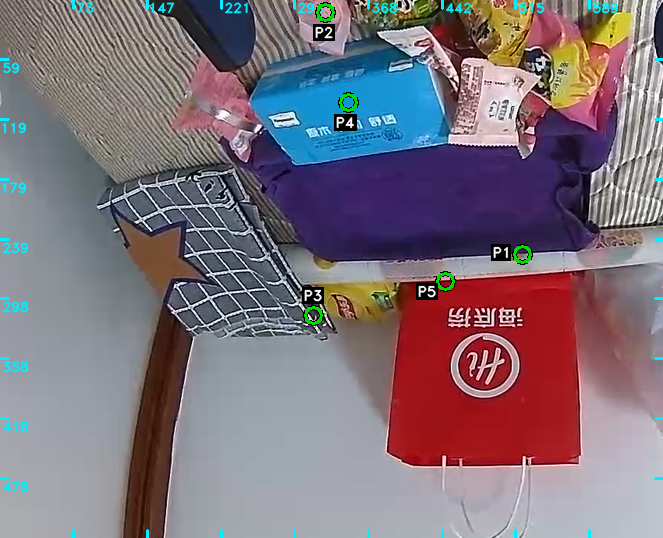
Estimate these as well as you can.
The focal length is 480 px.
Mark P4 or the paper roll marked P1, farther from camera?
I'd go with the paper roll marked P1.
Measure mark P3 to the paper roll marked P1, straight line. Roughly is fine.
It's about 0.30 m.
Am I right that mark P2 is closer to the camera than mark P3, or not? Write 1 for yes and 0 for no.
1
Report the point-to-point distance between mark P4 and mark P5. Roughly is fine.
Looks like 0.34 m.
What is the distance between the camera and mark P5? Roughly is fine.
Around 0.63 m.
